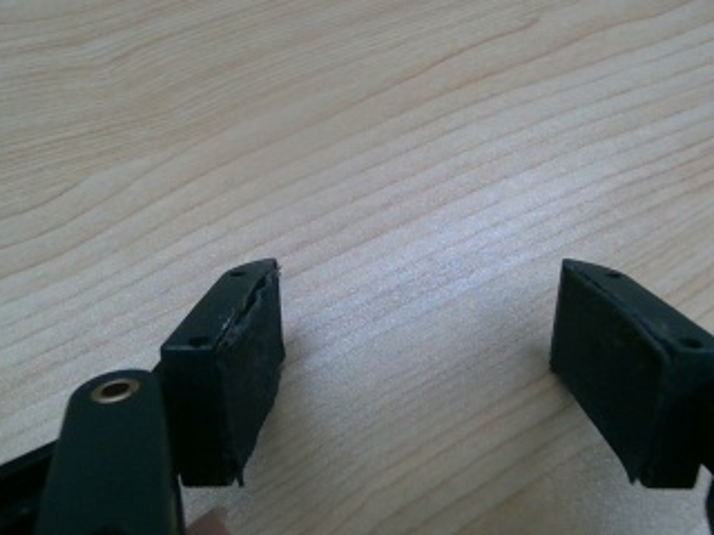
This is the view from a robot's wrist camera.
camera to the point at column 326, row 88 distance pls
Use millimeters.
About 152 millimeters.

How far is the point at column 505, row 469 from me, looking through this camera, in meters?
About 0.094 meters.

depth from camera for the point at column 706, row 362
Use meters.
About 0.060 meters.

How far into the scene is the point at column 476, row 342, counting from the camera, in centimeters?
About 10.8 centimeters.

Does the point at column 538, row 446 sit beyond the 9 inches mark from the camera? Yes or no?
No.

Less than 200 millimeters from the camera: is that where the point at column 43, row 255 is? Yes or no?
Yes.

